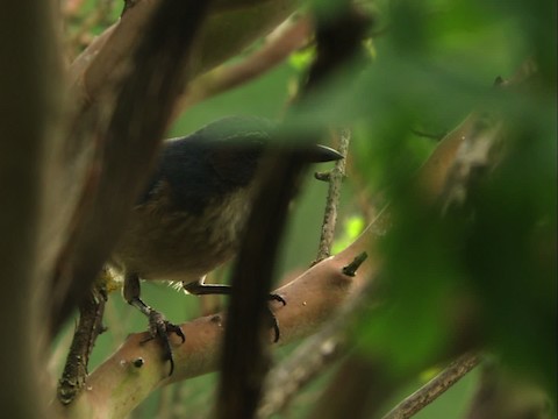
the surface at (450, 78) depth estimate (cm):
61.3
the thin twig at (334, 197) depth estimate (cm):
103.4
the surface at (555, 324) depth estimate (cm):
61.9
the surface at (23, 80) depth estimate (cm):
66.0
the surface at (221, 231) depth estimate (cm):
121.3
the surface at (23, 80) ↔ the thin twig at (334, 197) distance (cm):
40.2
